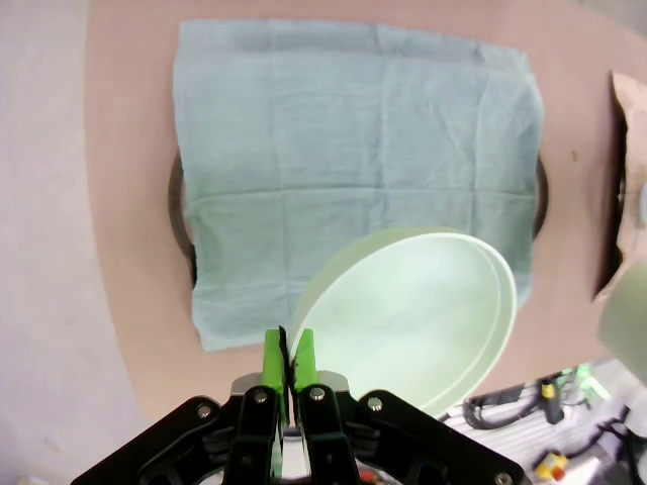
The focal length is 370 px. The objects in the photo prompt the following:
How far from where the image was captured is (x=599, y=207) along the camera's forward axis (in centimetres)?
43.4

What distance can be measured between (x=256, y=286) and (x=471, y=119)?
0.306 m

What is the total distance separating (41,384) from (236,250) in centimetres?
169.5

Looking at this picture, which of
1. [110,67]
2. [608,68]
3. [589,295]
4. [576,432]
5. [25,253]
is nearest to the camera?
[110,67]

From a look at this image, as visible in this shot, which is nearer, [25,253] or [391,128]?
[391,128]

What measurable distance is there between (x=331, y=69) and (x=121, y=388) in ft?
5.174

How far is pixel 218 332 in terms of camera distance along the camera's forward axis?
39.1 centimetres

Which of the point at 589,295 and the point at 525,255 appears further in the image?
the point at 589,295

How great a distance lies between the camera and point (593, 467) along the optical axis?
0.806 m

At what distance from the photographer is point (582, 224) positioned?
436mm

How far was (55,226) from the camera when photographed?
3.827 feet

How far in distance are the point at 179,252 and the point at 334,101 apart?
0.228 m

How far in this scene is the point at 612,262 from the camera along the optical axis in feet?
1.512

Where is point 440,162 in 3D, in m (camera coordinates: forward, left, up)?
(0.384, -0.138, 0.098)

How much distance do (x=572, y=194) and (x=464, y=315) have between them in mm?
382

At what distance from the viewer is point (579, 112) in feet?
1.283

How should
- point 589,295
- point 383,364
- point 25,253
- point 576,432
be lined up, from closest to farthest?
point 383,364
point 589,295
point 576,432
point 25,253

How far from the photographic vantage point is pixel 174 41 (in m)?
0.320

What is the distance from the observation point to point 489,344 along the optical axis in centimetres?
18.6

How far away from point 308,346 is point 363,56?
31.7cm

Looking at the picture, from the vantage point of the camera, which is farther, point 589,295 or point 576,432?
point 576,432

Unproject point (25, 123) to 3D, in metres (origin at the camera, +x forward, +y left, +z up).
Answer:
(1.023, 1.103, 0.481)

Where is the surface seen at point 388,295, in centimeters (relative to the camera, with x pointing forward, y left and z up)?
(17.9, -3.6, -2.3)
